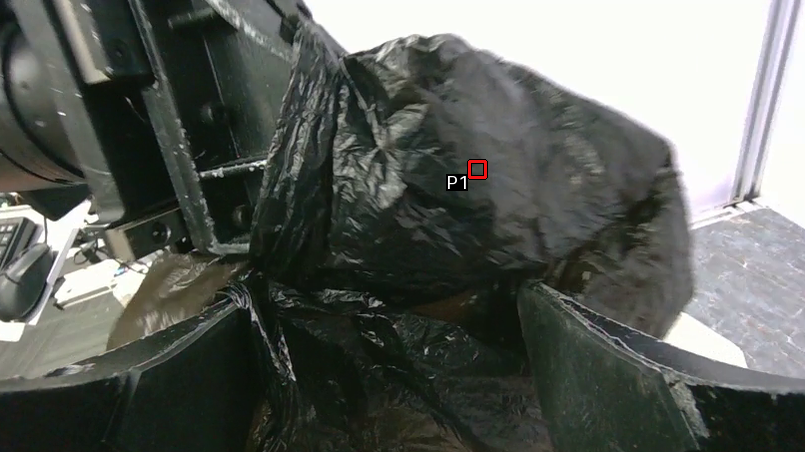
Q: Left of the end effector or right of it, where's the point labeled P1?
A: right
